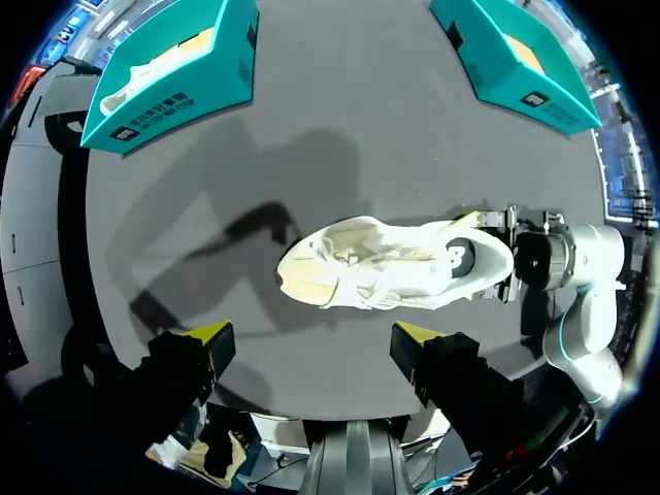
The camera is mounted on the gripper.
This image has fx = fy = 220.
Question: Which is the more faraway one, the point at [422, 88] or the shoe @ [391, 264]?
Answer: That's the point at [422, 88].

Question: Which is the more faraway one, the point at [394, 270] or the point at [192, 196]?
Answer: That's the point at [192, 196].

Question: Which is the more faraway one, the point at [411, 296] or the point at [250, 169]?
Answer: That's the point at [250, 169].

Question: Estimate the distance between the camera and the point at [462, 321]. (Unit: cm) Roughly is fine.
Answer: The camera is 30 centimeters from the point at [462, 321].

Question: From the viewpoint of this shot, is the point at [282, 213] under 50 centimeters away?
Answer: yes

